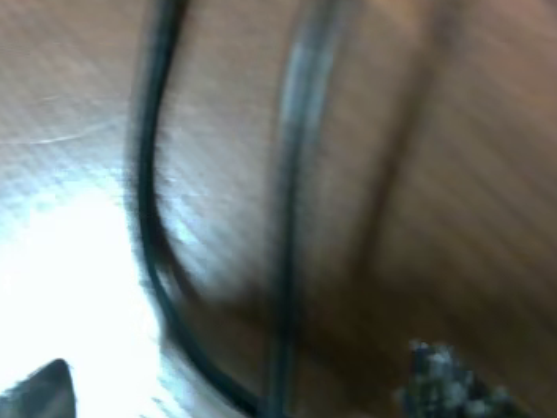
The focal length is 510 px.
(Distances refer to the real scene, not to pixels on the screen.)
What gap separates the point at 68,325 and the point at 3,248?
0.03m

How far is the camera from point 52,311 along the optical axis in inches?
4.62

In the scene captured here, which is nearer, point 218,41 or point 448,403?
point 448,403

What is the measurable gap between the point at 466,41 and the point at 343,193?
0.04 meters

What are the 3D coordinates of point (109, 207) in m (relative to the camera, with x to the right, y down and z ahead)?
(-0.039, 0.000, 0.114)

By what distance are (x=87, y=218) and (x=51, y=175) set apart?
13mm

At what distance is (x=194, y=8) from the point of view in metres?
0.11

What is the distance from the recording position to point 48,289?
11.7 cm

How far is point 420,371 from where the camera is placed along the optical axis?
0.09 m

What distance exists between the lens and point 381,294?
11.0 centimetres

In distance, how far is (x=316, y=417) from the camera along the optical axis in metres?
0.11

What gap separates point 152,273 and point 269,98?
1.84 inches

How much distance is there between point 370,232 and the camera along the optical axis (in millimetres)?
109

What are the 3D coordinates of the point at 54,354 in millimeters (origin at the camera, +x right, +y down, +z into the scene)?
(-54, 35, 118)

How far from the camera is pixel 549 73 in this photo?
0.10 metres

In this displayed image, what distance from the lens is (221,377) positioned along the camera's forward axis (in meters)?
0.11

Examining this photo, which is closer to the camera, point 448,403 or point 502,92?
point 448,403

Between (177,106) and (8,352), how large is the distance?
0.240ft

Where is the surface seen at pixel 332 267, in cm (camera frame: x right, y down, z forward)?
(1.1, 1.2, 11.0)

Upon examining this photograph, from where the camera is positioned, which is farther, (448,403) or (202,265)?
(202,265)

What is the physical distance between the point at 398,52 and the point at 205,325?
0.07m
